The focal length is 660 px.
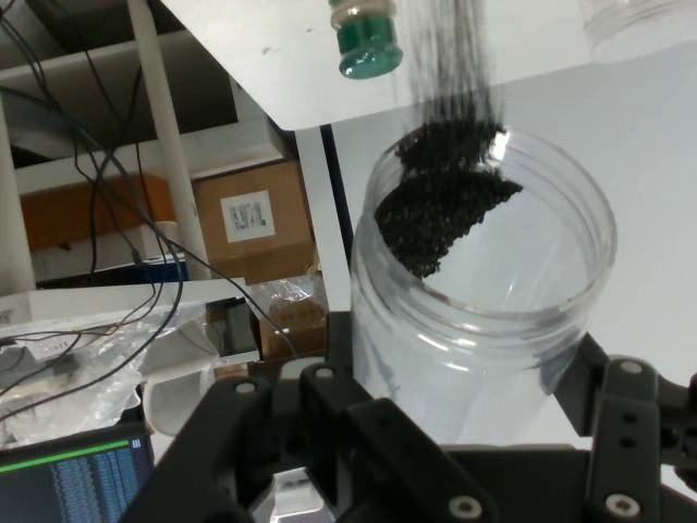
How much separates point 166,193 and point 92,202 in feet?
0.434

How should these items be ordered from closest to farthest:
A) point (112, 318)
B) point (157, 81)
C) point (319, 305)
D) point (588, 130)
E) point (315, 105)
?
point (315, 105) → point (112, 318) → point (588, 130) → point (157, 81) → point (319, 305)

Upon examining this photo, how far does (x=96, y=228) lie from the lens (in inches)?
46.94

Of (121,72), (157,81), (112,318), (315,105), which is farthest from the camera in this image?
(121,72)

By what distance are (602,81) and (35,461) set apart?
1006 mm

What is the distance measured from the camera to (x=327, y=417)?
0.130m

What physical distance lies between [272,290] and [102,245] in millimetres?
349

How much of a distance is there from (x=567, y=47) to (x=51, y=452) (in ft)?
2.999

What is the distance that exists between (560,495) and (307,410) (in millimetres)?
56

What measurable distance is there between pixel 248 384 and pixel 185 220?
3.351ft

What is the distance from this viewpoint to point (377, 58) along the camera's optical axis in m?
0.365

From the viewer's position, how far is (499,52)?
2.325 ft

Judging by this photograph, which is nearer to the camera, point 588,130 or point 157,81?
point 588,130

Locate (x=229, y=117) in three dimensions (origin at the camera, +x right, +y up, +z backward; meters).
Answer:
(-0.279, 0.335, -1.535)

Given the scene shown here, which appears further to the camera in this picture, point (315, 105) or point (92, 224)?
point (92, 224)

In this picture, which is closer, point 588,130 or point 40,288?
point 588,130

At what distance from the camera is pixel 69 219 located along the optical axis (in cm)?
119.3

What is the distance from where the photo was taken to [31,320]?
2.194ft

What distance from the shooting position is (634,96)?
933mm

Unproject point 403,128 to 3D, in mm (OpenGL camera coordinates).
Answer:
(78, 192, -951)

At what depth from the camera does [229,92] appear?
55.97 inches

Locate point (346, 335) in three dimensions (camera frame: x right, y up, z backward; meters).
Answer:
(-0.001, -0.020, -0.173)

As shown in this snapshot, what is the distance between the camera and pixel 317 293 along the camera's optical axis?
4.739ft
